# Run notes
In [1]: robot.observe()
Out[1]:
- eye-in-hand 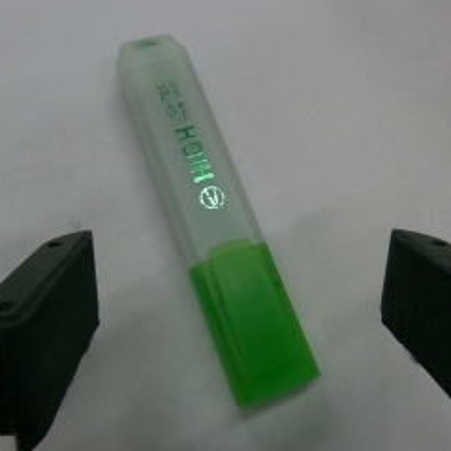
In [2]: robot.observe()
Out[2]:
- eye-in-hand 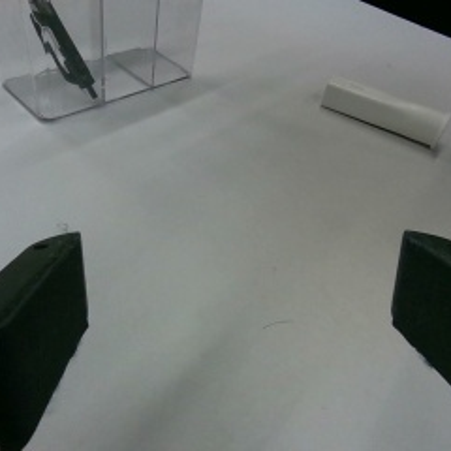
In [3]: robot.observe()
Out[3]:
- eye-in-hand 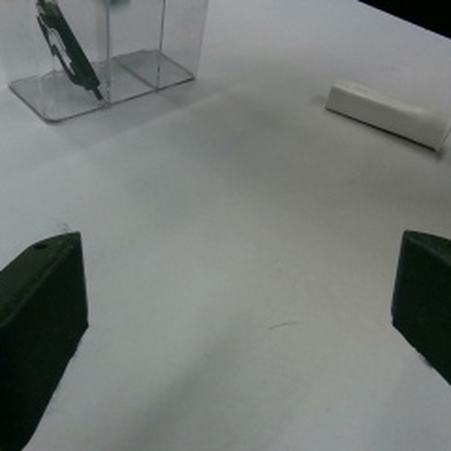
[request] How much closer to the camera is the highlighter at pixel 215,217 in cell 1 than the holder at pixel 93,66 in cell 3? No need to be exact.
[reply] 12 cm
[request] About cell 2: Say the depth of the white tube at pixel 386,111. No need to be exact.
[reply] 30 cm
